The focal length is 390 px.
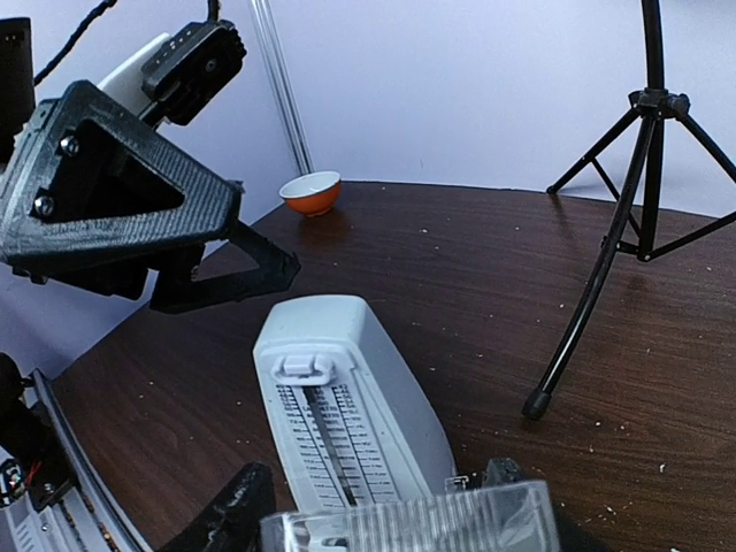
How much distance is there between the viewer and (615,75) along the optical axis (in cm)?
45.1

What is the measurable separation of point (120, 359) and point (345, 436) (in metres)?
0.48

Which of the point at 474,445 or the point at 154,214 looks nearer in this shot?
the point at 154,214

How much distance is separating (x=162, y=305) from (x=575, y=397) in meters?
0.31

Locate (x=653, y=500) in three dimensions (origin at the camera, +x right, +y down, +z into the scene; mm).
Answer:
(199, 162, 194)

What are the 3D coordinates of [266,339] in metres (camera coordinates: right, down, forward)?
(-0.036, 0.023, 0.128)

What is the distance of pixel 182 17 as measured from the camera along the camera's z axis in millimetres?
577

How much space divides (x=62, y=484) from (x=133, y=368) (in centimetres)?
19.0

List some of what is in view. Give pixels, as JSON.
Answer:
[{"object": "small orange-and-white bowl", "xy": [312, 191]}, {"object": "clear cover", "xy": [409, 522]}]

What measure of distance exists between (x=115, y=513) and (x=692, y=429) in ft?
1.68

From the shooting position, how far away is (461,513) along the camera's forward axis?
62 millimetres

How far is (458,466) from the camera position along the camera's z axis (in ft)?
0.88

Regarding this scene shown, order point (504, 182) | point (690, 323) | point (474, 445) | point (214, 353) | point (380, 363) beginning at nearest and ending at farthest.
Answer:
point (380, 363), point (474, 445), point (690, 323), point (214, 353), point (504, 182)

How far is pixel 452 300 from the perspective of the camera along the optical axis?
0.43 meters

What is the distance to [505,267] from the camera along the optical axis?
0.46m

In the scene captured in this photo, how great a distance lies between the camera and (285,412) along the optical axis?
0.455ft

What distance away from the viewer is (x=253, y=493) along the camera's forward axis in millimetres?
72

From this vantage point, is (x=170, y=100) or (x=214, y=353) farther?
(x=214, y=353)
